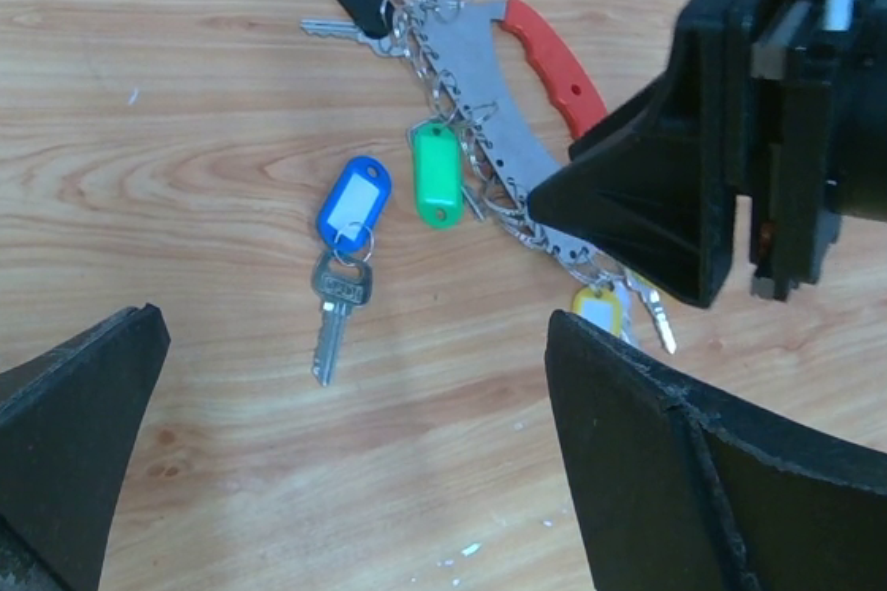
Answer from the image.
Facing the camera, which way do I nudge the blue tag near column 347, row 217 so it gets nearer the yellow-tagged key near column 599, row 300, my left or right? left
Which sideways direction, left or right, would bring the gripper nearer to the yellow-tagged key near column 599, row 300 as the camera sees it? right
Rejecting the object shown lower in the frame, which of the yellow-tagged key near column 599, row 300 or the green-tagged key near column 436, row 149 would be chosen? the green-tagged key
